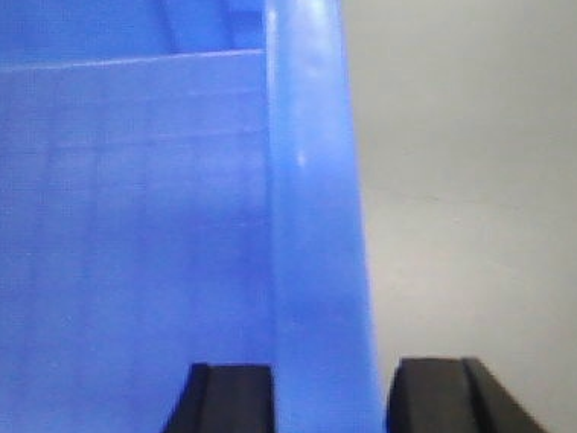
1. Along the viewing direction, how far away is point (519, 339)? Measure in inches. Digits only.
44.9
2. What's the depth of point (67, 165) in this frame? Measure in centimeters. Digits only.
39.4
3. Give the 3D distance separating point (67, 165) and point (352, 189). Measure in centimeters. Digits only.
27.4
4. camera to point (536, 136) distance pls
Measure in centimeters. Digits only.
127.0
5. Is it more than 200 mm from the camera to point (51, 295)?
yes
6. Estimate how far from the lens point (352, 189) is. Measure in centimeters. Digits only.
15.2
